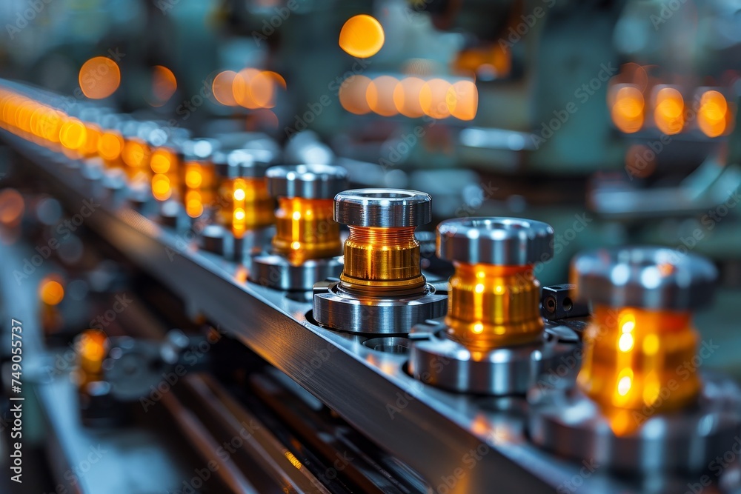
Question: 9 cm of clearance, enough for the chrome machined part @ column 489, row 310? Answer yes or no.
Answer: yes

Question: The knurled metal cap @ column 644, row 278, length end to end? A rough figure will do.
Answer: around 4 cm

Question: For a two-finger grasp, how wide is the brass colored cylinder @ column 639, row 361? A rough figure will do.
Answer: around 3 cm

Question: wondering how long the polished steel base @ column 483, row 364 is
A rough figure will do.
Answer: around 5 cm

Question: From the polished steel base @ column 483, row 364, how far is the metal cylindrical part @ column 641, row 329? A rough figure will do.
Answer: around 6 cm

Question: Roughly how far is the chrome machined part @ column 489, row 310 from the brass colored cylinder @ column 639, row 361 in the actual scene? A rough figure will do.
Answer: around 7 cm

